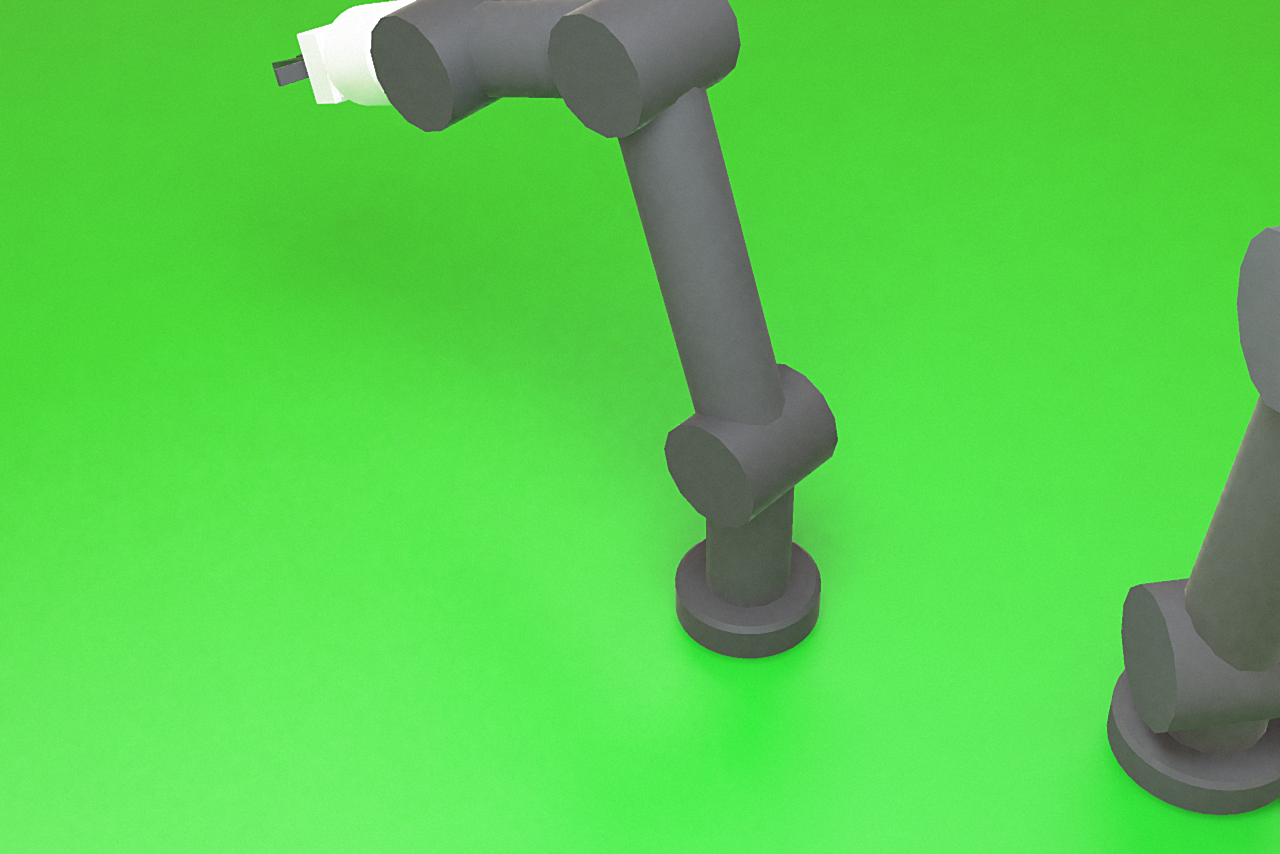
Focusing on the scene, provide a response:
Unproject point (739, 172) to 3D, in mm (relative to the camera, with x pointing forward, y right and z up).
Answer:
(1958, 100, 257)

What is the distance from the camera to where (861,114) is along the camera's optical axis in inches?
80.09

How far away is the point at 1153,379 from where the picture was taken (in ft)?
5.583

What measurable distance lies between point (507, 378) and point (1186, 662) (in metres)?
0.682

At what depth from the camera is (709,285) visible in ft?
4.264

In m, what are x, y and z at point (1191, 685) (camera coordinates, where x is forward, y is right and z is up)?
(1.277, 0.363, -0.170)

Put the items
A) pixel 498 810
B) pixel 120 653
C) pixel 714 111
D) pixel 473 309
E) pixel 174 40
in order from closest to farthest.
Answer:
pixel 498 810
pixel 120 653
pixel 473 309
pixel 714 111
pixel 174 40

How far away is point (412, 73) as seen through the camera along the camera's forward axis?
1.315m

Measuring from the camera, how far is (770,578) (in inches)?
56.80

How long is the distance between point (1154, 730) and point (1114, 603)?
0.187 m

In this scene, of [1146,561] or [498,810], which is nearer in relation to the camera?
[498,810]

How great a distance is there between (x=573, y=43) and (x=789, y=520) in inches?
15.61

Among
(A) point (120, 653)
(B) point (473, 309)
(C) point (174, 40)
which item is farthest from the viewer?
(C) point (174, 40)

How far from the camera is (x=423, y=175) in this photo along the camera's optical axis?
6.447 ft

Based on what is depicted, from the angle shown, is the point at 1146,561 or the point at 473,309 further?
the point at 473,309

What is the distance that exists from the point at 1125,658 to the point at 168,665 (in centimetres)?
70.9

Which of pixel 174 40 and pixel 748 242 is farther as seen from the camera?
pixel 174 40

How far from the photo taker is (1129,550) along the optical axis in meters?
1.544

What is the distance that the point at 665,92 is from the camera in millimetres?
1225

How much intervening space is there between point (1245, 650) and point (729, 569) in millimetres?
373

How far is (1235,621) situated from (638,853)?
16.86 inches

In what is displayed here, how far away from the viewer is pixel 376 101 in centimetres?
142.6

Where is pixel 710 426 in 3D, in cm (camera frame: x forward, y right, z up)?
(134.5, 4.9, 0.0)
